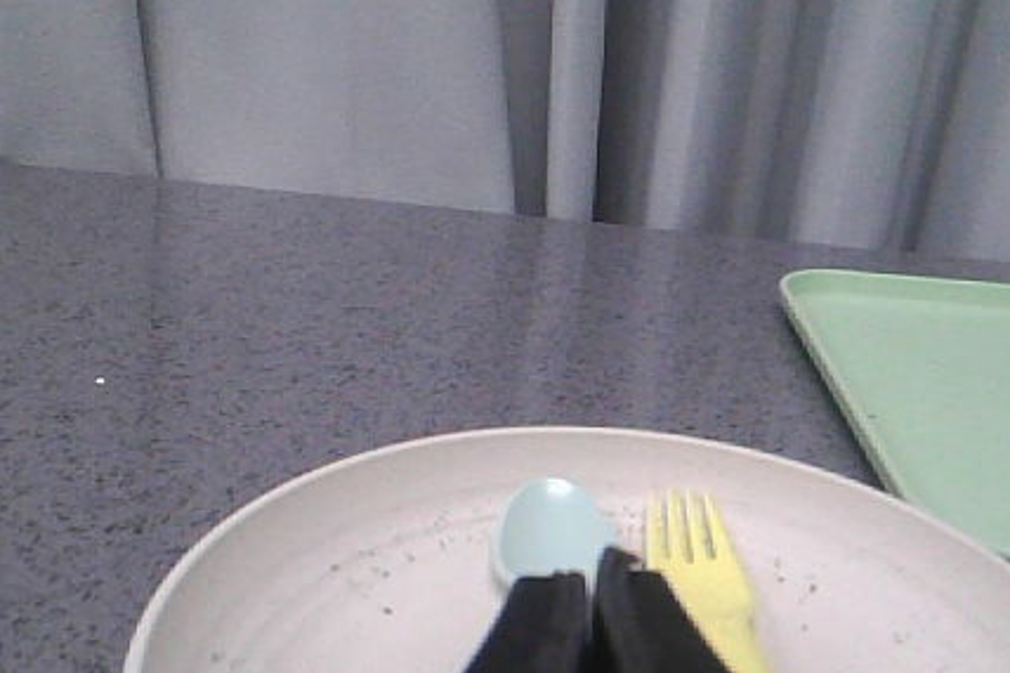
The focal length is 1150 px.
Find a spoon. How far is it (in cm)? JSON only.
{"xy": [551, 532], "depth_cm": 30.2}
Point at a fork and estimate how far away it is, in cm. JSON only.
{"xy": [687, 544], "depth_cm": 30.7}
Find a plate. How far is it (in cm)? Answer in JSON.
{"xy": [326, 615], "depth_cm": 26.8}
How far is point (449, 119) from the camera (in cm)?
62.5
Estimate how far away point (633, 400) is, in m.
0.42
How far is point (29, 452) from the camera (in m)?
0.34
